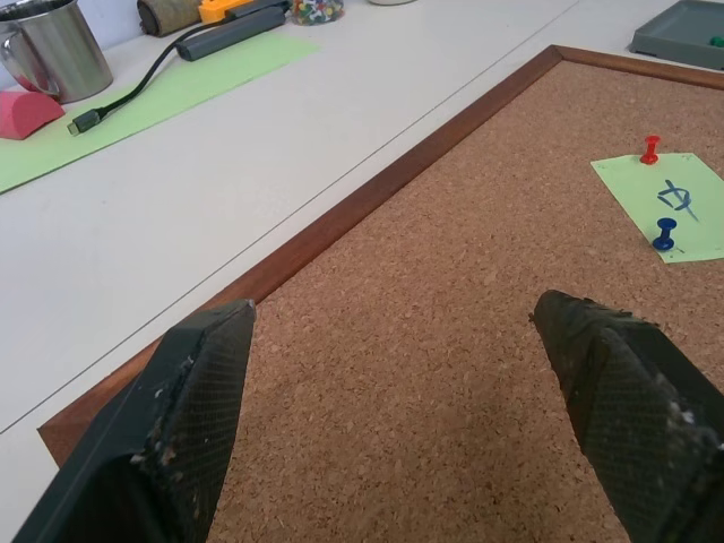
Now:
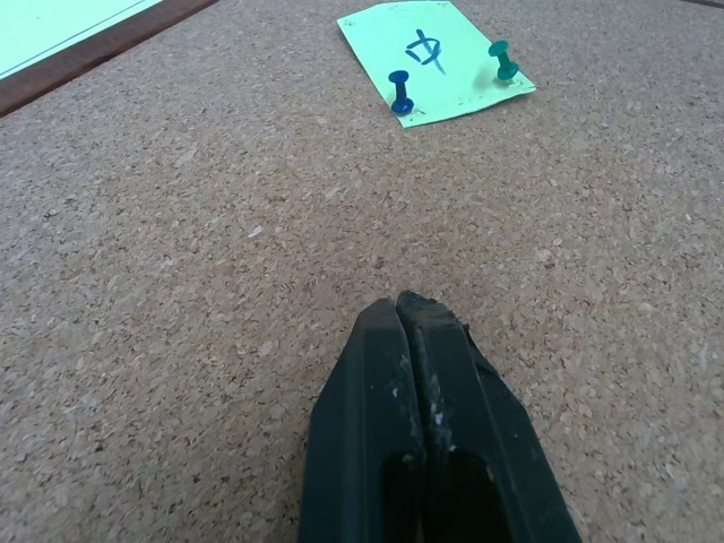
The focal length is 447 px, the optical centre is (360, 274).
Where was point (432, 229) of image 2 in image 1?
[715, 361]
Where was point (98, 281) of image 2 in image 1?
[454, 375]
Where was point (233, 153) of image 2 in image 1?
[527, 276]
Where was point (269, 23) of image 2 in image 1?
[522, 155]
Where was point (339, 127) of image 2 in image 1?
[609, 258]
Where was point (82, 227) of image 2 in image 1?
[428, 330]
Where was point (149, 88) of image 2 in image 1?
[443, 213]
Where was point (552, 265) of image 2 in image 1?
out of view
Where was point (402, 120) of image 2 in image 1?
[662, 256]
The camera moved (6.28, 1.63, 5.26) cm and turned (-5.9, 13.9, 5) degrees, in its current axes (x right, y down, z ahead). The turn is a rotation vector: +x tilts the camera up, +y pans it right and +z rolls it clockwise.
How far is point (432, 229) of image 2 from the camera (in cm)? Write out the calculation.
Match in image 1: (715, 361)
Lens distortion: too large to triangulate
Depth by eye ~ 12.3 cm
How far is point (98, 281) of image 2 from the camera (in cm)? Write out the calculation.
Match in image 1: (454, 375)
Lens distortion: small
Corrected for the turn = (454, 375) rotated by (5.9, -13.9, -5) degrees = (350, 322)
Disparity in x = 350 - 98 = 252 px
Pixels from centre = 350 - 360 = -10 px
Depth = (focal length * move right - pixels from centre * move ahead) / disparity = (447 * 6.28 - (-10) * 5.26) / 252 = (2807.16 - (-52.6)) / 252 = 2859.76 / 252 = 11.3 cm
